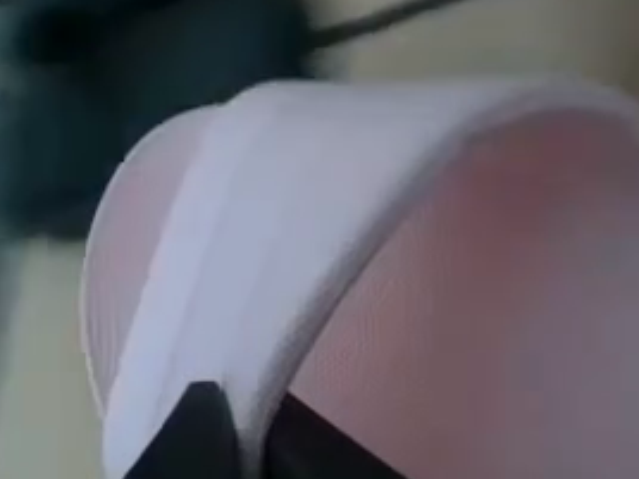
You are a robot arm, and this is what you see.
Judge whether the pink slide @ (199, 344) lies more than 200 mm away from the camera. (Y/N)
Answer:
N
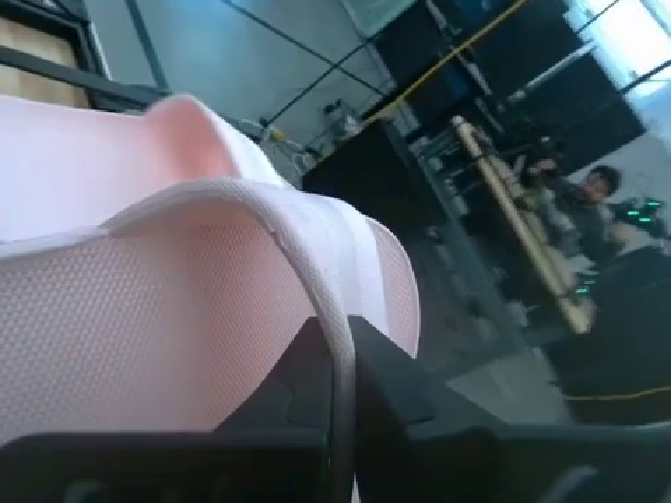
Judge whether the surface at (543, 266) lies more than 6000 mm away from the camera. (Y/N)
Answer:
N
